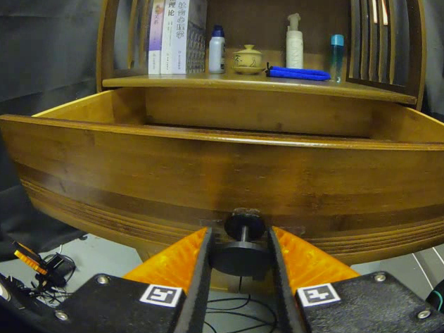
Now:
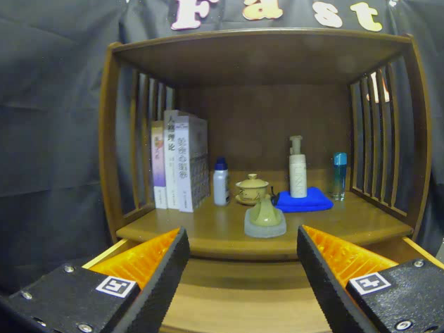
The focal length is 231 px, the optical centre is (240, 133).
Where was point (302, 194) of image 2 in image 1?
[298, 67]
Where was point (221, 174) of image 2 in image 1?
[217, 40]
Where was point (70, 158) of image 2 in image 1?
[67, 59]
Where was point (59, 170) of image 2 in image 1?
[54, 71]
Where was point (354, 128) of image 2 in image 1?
[352, 22]
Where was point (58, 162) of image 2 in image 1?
[54, 64]
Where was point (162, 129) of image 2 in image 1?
out of view
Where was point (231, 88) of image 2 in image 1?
out of view
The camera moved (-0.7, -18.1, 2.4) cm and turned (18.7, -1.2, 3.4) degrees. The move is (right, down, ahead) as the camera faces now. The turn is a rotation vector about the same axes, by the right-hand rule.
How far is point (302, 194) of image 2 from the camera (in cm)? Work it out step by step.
Same point in image 1: (298, 67)
Lens distortion: too large to triangulate
Estimated depth ≈ 55.2 cm
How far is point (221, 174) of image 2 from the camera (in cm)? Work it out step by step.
Same point in image 1: (217, 40)
Lens distortion: too large to triangulate
Estimated depth ≈ 54.3 cm
